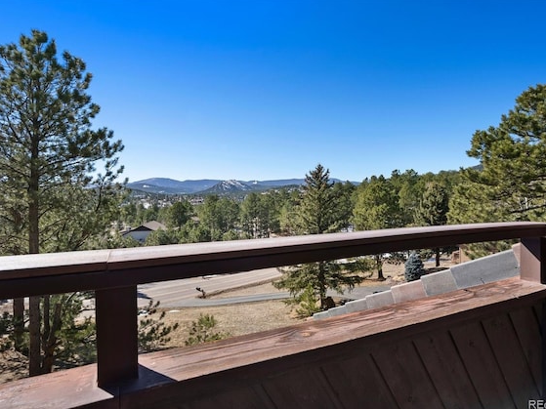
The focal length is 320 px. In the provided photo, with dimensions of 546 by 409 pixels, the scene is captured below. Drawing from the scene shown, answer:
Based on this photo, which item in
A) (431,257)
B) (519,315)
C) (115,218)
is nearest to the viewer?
(519,315)

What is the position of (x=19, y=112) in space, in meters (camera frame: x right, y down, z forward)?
(-4.24, -1.53, 5.51)

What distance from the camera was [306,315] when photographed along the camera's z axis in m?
12.4

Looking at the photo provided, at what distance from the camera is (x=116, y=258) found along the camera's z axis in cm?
60

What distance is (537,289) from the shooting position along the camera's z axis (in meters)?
1.16

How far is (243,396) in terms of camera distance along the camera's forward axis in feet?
2.28

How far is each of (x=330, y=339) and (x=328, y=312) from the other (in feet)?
6.38

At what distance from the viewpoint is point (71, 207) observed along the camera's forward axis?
5.96 metres

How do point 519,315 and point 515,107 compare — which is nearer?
point 519,315

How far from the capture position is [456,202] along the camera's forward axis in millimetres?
10365

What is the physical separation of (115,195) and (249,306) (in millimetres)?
10154

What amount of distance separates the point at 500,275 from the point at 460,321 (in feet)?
2.13

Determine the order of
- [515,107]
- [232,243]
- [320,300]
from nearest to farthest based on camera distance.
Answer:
[232,243] < [515,107] < [320,300]

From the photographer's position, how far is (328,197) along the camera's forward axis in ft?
46.9

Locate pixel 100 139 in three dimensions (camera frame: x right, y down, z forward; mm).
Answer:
(-3266, -1236, 6201)

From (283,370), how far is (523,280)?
1077mm

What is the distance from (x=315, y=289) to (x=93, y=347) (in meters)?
9.08

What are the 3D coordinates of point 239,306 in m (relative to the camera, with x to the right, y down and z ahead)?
(-1.57, 4.86, 15.52)

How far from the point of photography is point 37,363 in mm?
5130

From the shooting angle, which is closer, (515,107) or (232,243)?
(232,243)

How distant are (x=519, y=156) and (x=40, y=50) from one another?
36.1 ft

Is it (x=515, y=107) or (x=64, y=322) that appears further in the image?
(x=515, y=107)

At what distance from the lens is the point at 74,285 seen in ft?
1.82
